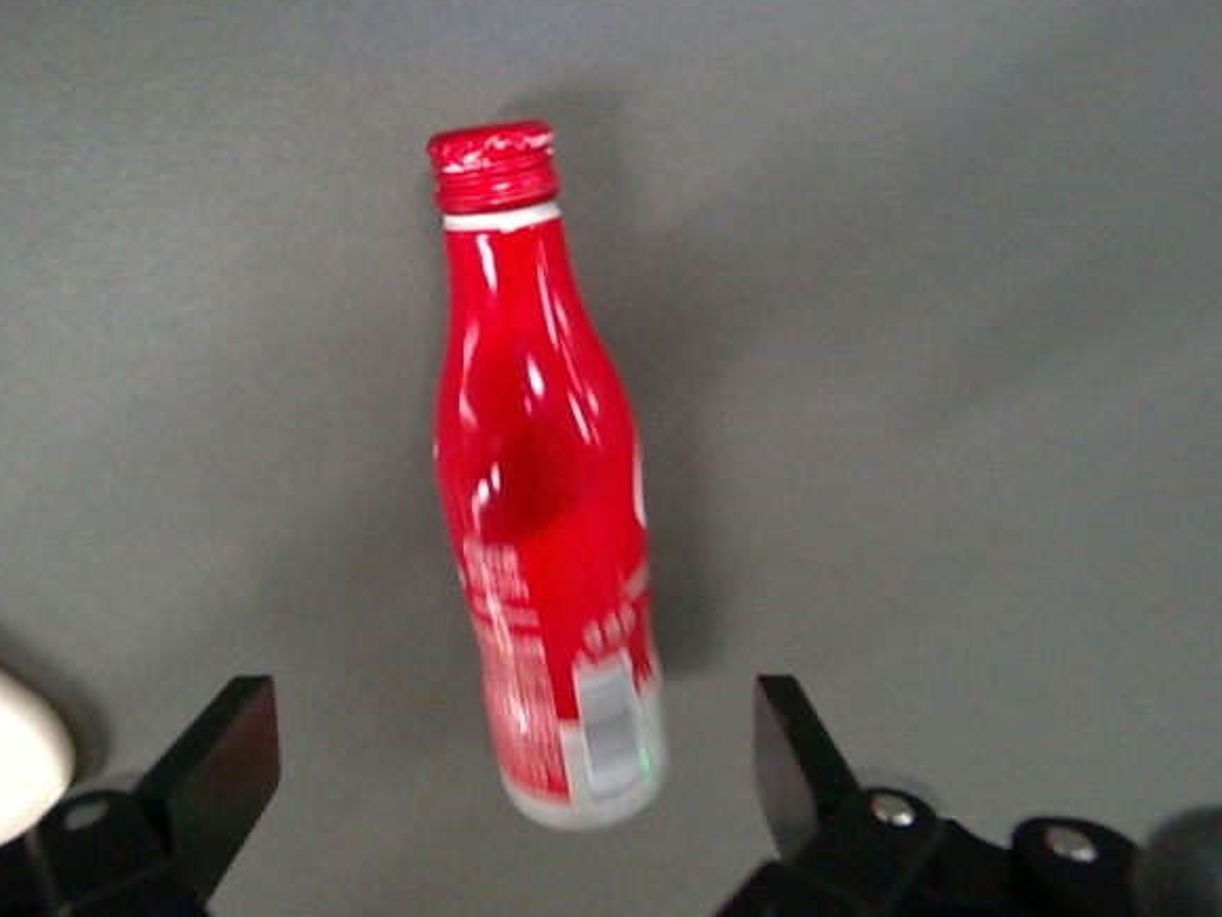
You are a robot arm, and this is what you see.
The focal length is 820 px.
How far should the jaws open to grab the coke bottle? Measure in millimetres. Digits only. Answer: 48
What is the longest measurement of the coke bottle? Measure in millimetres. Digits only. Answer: 174
